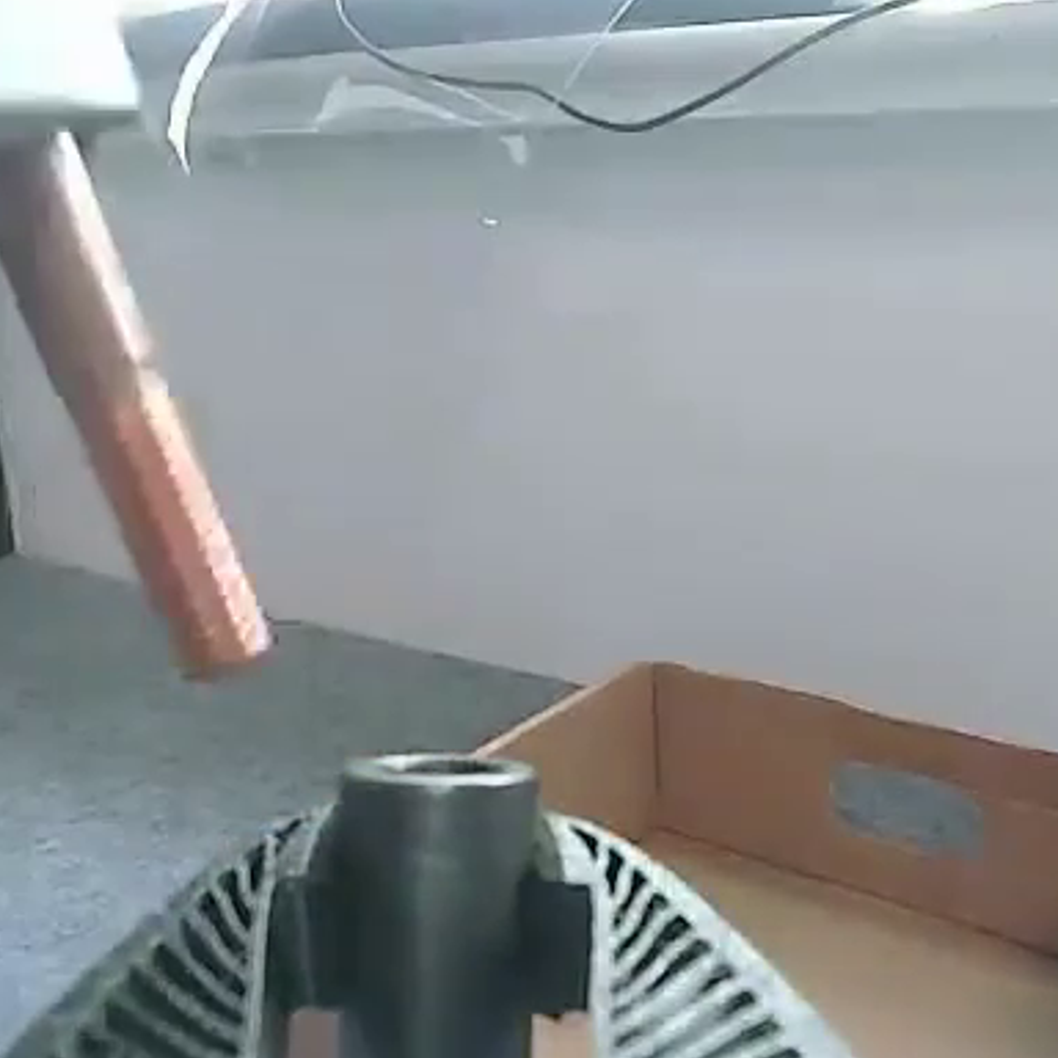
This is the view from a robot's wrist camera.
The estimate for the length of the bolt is 5 centimetres.
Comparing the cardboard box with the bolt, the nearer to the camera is the bolt.
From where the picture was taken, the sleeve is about 11 centimetres away.
